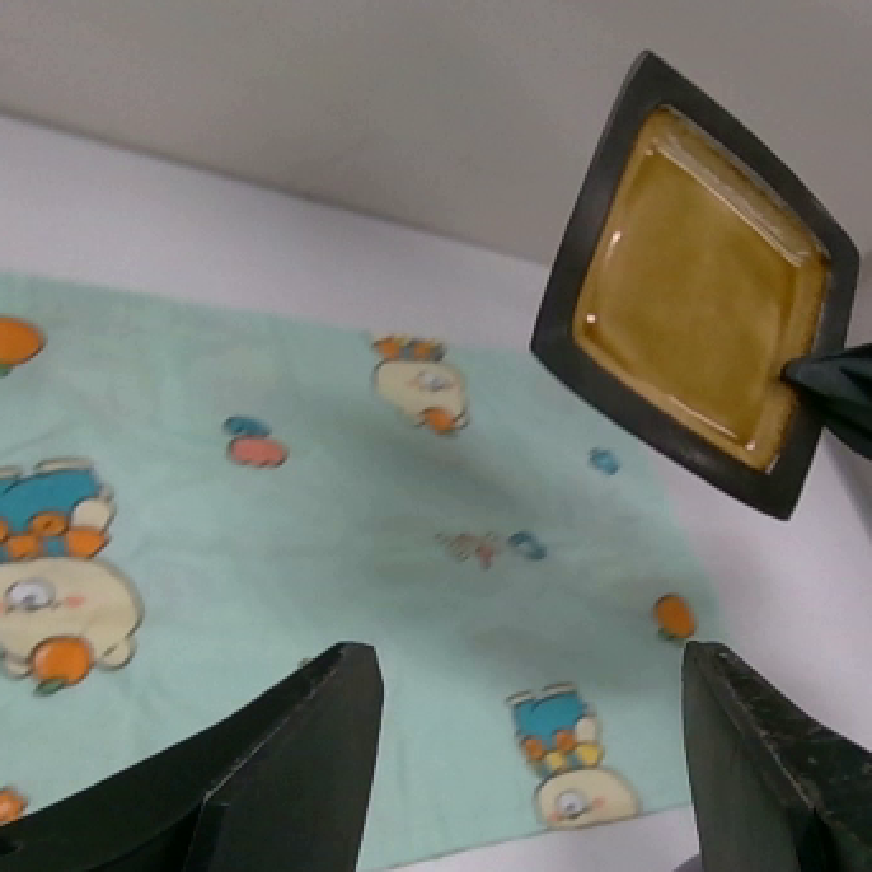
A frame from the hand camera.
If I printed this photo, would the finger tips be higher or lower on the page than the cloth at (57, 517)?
The finger tips are lower in the photo.

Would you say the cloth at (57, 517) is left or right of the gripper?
Looks like left.

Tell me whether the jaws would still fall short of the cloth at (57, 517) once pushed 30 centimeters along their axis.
no

